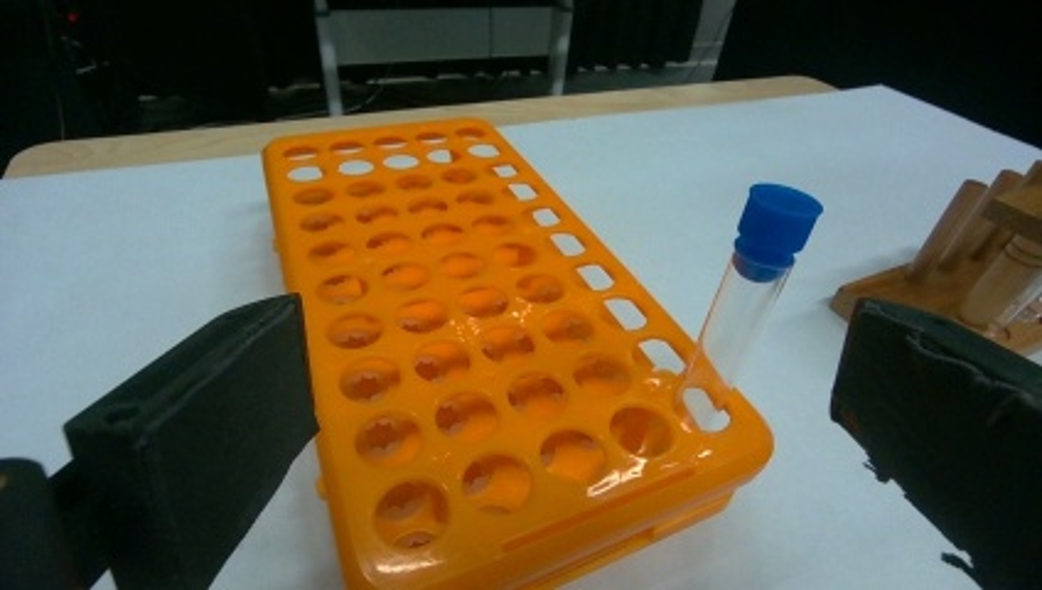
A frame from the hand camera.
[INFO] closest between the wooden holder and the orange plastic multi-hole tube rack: orange plastic multi-hole tube rack
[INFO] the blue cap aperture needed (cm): 1.4
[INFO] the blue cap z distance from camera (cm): 11.8
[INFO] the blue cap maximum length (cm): 2.3
